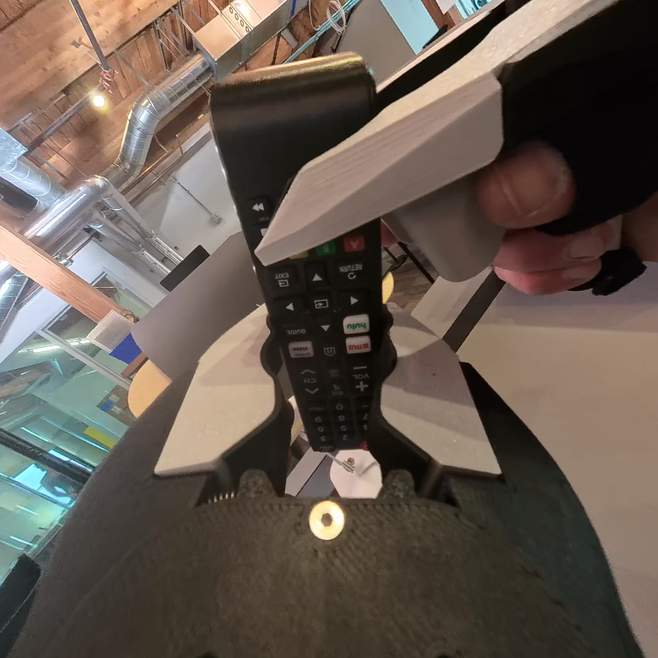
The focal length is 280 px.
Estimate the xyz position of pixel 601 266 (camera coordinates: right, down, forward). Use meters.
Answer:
(0.112, -0.026, 0.113)

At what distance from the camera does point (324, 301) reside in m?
0.101

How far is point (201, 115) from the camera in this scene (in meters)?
3.435

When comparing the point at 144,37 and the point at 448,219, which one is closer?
the point at 448,219

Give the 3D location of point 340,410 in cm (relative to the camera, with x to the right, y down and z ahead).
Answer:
(0.5, 3.9, 13.2)

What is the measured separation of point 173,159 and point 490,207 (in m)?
4.646

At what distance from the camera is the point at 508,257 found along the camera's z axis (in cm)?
11.0

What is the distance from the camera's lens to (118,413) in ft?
15.841

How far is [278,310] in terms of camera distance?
10.4 centimetres

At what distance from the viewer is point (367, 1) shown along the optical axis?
4712mm

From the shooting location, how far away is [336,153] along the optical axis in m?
0.065

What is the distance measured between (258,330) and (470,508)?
82mm

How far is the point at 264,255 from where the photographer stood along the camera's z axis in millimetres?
79

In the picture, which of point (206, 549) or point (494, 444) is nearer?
point (206, 549)

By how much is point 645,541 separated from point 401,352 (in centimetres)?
23.6

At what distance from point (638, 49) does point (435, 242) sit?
0.155 feet

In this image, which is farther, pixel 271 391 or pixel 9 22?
pixel 9 22

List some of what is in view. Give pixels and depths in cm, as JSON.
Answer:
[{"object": "white table", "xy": [551, 427], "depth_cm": 26.1}, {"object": "black remote control", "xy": [320, 320], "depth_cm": 10.6}]
